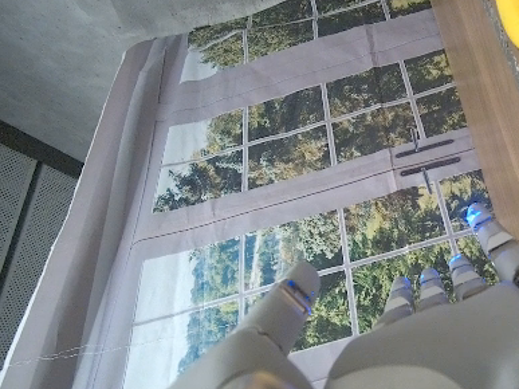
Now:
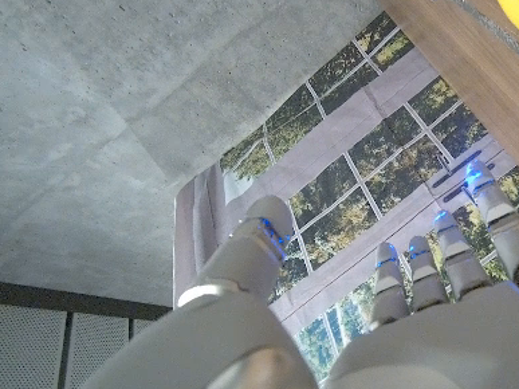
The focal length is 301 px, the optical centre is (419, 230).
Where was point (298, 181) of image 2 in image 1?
[264, 92]
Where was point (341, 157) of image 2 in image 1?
[317, 87]
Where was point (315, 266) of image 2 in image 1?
[251, 185]
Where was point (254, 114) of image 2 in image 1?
[242, 0]
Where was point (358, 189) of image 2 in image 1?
[323, 127]
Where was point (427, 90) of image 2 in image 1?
[426, 58]
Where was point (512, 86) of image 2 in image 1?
[494, 87]
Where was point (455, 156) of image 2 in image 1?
[428, 135]
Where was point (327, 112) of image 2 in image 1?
[321, 33]
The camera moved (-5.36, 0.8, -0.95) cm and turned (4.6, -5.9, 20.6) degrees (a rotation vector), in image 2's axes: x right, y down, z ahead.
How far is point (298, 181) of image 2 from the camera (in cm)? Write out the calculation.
Same point in image 1: (264, 92)
Lens distortion: small, but non-square pixels can throw off triangulation
Depth ≈ 81.4 cm
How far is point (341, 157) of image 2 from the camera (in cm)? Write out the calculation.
Same point in image 1: (317, 87)
Lens distortion: small, but non-square pixels can throw off triangulation
Depth ≈ 78.6 cm
